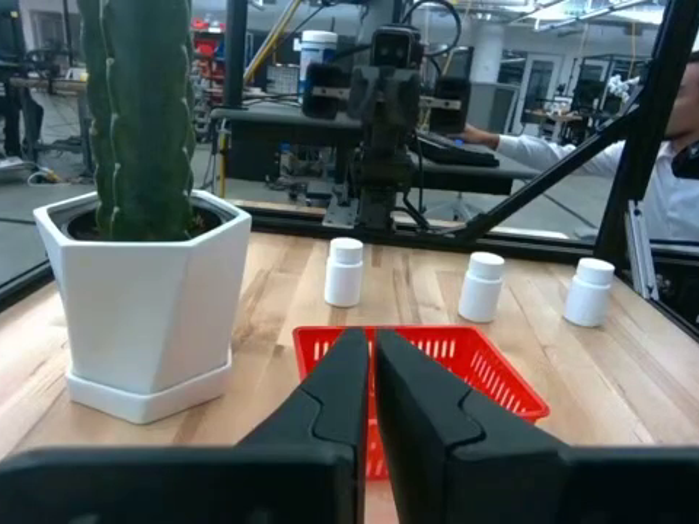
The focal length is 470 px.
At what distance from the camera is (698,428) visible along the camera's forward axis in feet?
1.36

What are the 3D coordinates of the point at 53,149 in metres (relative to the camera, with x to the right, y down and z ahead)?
(-2.324, -0.885, 3.574)

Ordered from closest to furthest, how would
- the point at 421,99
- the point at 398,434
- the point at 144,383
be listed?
the point at 398,434
the point at 144,383
the point at 421,99

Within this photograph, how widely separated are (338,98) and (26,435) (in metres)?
0.46

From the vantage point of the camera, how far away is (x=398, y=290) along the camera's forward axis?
610 mm

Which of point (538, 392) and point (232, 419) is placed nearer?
point (232, 419)

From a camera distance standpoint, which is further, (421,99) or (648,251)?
(648,251)

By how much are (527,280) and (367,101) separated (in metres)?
0.35

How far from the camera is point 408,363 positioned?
8.5 cm

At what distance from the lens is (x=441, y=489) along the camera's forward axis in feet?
0.20

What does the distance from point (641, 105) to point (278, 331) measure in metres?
0.60

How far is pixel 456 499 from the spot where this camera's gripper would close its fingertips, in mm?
54

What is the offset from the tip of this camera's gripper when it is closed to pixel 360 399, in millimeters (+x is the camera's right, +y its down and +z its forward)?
(-4, 1, -39)

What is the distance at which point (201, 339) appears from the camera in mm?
346

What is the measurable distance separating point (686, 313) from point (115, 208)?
81.6 centimetres

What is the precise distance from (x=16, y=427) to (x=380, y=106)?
1.481ft

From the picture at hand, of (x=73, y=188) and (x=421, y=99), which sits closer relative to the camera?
(x=421, y=99)

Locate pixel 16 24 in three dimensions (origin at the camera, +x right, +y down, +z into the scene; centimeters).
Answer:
(-242.5, -173.5, 330.7)

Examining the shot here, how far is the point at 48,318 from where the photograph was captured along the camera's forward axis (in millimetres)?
465

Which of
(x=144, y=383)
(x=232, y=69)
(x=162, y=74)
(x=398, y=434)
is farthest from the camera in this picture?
(x=232, y=69)

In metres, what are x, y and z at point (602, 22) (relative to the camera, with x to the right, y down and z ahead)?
(1.728, -1.642, 3.293)

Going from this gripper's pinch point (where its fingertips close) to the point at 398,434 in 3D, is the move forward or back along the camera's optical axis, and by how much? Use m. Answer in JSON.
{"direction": "back", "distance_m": 0.029}

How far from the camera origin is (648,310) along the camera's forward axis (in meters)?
0.64

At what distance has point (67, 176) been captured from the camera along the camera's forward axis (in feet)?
11.87

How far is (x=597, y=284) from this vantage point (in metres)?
0.55

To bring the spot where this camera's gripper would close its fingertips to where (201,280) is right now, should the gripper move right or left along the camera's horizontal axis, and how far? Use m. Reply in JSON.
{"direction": "left", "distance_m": 0.107}

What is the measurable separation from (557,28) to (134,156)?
3787 mm
